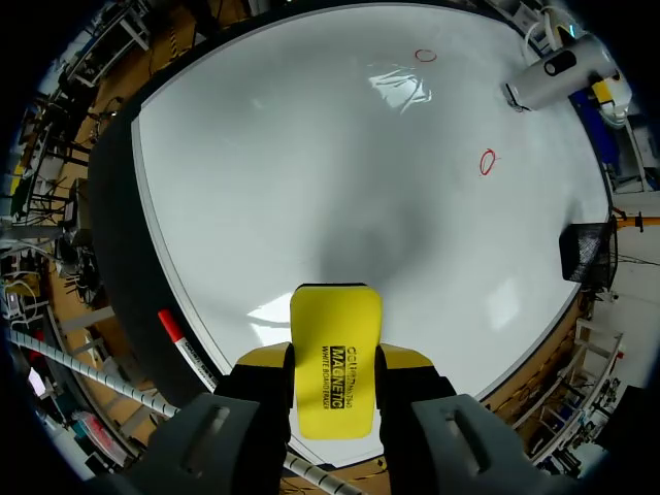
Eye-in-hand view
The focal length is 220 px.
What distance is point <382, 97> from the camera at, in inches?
That's 6.8 in.
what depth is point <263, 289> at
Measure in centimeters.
It's about 17.7 cm away.
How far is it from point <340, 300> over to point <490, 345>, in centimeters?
~21.7 cm
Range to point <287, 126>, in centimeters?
About 17.2 cm from the camera.
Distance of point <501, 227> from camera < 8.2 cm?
no
